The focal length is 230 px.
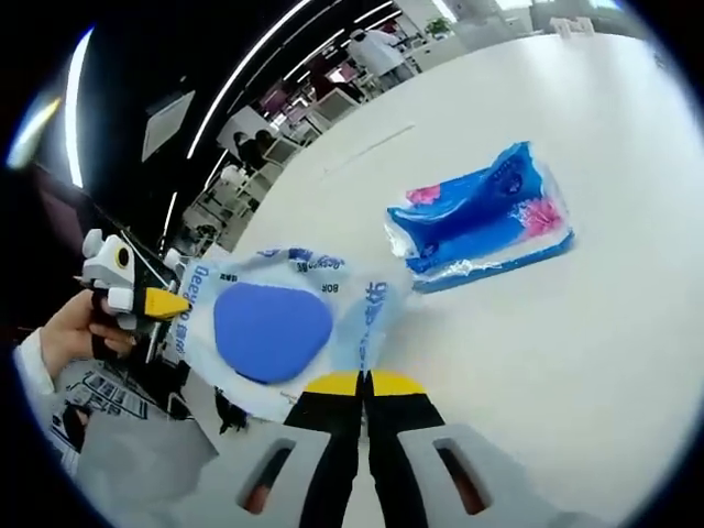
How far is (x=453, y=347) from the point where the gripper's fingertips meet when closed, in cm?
4.7

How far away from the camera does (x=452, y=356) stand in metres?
0.13

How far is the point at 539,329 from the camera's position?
0.10 m

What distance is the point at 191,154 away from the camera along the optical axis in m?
3.70

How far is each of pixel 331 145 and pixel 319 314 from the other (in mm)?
665

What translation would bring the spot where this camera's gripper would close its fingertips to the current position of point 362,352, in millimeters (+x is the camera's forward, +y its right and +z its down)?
(3, -11, -5)

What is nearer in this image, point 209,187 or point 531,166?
point 531,166

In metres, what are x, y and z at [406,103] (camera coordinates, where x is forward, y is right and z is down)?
(0.478, 0.114, -0.417)

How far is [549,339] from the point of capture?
0.09 metres

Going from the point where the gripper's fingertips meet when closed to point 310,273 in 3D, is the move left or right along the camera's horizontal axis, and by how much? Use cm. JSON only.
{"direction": "left", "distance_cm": 5.1}

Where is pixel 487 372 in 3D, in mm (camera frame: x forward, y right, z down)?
(109, 72, 60)

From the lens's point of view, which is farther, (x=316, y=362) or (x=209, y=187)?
(x=209, y=187)

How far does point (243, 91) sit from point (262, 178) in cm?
273.4

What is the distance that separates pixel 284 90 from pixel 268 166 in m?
1.20

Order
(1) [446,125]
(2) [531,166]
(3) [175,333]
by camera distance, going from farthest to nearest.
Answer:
(1) [446,125] → (3) [175,333] → (2) [531,166]

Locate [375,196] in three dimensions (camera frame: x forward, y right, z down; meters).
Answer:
(0.296, 0.018, -0.094)

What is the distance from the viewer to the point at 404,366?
146 mm

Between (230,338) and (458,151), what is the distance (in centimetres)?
30.8

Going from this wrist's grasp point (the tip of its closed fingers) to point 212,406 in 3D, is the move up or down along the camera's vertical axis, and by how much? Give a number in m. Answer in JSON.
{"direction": "down", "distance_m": 0.189}

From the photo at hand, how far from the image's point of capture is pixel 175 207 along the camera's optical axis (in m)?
4.29

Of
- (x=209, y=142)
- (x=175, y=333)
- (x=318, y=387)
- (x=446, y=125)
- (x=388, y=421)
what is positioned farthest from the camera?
(x=209, y=142)

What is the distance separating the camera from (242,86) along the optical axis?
11.427 ft

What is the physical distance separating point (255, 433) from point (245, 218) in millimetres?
5006

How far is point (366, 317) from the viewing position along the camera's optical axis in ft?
0.45

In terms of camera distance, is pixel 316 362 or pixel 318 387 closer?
pixel 318 387

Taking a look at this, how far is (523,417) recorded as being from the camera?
0.08 metres

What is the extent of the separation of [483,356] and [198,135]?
5505 mm
